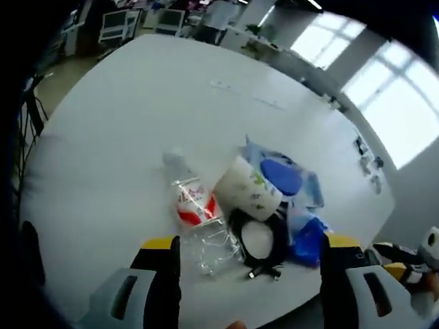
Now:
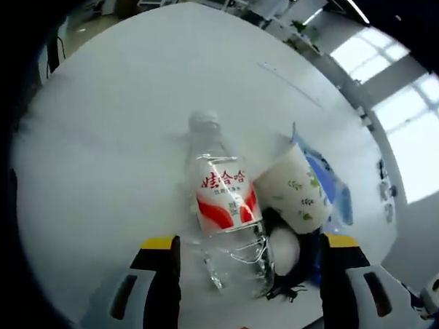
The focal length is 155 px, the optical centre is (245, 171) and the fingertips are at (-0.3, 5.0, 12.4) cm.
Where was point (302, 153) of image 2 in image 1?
[247, 160]
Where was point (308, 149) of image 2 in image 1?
[266, 152]
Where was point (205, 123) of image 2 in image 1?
[175, 158]
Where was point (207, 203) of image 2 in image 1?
[183, 211]
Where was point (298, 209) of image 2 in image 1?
[250, 203]
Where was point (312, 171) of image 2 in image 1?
[256, 173]
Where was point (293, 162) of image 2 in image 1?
[237, 170]
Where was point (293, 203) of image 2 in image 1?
[245, 199]
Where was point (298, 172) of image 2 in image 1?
[242, 176]
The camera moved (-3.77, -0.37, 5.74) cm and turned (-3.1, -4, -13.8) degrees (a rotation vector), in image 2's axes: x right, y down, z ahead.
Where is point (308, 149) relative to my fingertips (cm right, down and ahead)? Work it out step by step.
Match in image 1: (266, 152)
Lens distortion: too large to triangulate
Estimated depth: about 27.5 cm
Right of the camera: about 12.0 cm
Down from the camera: about -4.1 cm
From the fingertips = (right, down, depth) - fingertips = (12.0, -4.1, 27.5) - (-0.3, 5.0, 12.4) = (12.3, -9.1, 15.1) cm
Between the fingers? no
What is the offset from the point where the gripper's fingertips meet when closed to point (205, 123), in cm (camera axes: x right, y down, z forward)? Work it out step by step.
Match in image 1: (175, 158)
Lens distortion: too large to triangulate
Estimated depth: about 16.1 cm
Right of the camera: about -4.4 cm
Down from the camera: about -5.3 cm
From the fingertips = (right, down, depth) - fingertips = (-4.4, -5.3, 16.1) - (-0.3, 5.0, 12.4) = (-4.1, -10.3, 3.7) cm
Between the fingers? no
